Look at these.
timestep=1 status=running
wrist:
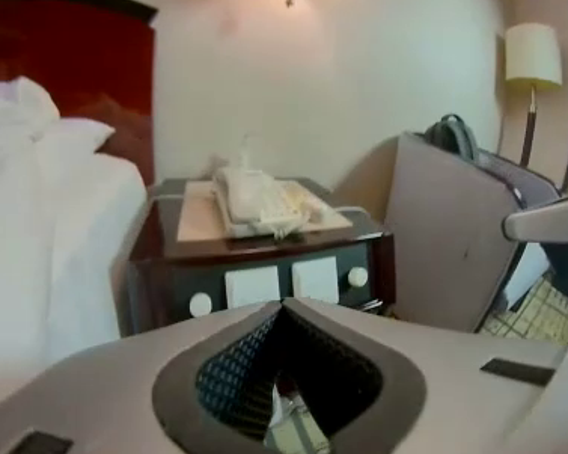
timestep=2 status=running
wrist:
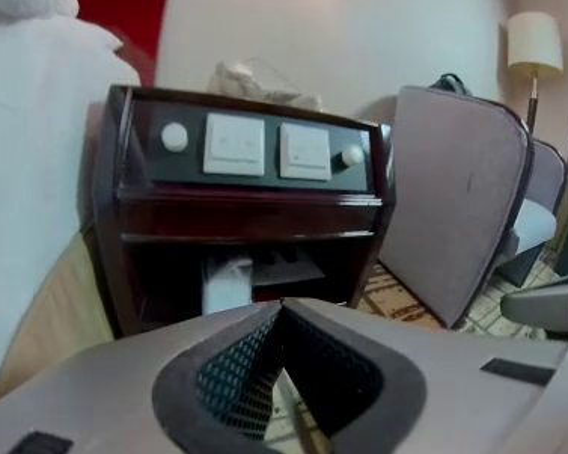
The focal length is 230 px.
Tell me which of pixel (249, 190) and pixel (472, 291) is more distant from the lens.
pixel (472, 291)
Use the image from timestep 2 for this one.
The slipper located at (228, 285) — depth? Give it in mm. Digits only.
437
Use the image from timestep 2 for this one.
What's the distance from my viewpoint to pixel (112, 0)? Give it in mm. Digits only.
374
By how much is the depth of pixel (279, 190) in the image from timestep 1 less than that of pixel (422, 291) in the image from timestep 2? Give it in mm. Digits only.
194
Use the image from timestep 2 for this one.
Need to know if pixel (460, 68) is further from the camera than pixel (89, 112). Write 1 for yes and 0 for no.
1
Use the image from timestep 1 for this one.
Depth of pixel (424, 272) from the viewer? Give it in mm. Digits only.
756
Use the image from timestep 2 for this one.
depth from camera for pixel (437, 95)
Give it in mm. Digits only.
578
